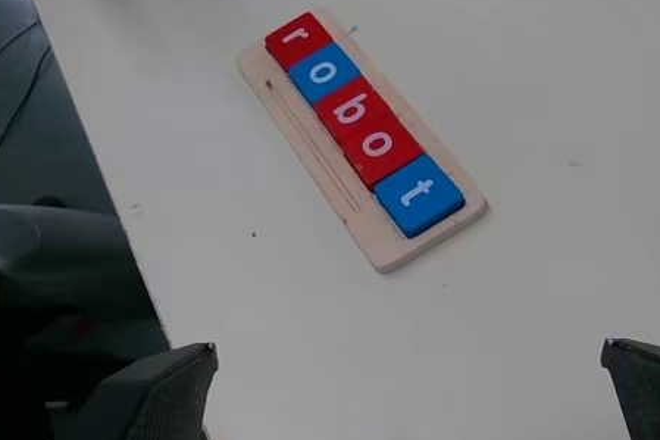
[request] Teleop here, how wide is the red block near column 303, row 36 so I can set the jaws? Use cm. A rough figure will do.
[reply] 3 cm.
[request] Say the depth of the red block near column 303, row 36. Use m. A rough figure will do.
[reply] 0.32 m.
